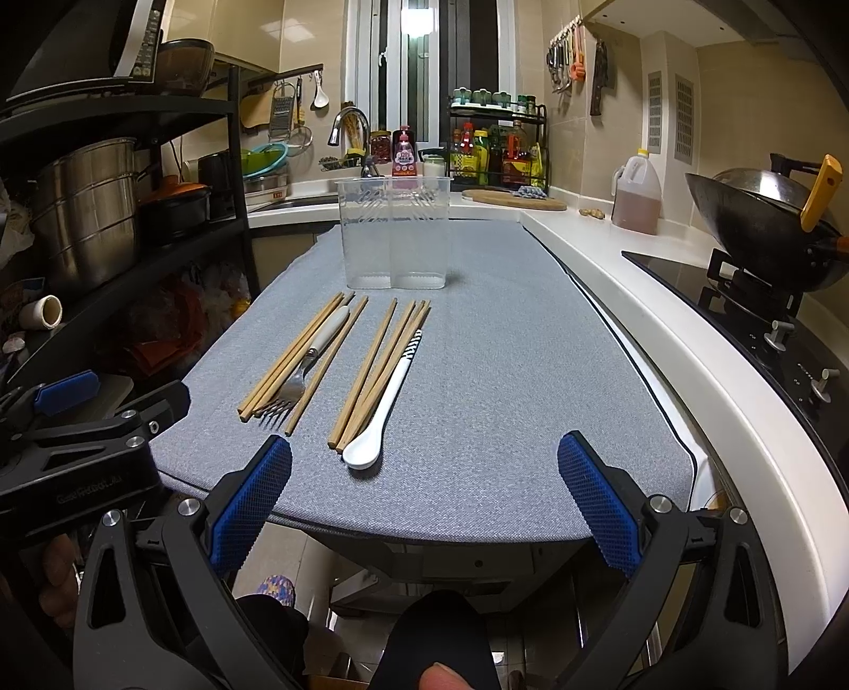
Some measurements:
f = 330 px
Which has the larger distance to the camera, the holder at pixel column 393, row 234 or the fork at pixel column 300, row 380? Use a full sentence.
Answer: Of the holder at pixel column 393, row 234 and the fork at pixel column 300, row 380, the more distant from the viewpoint is the holder.
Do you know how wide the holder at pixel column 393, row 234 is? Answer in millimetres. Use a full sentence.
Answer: Measured across, the holder at pixel column 393, row 234 comes to 143 mm.
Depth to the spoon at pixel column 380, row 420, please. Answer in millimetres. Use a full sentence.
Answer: The estimated depth of the spoon at pixel column 380, row 420 from the camera is 235 mm.
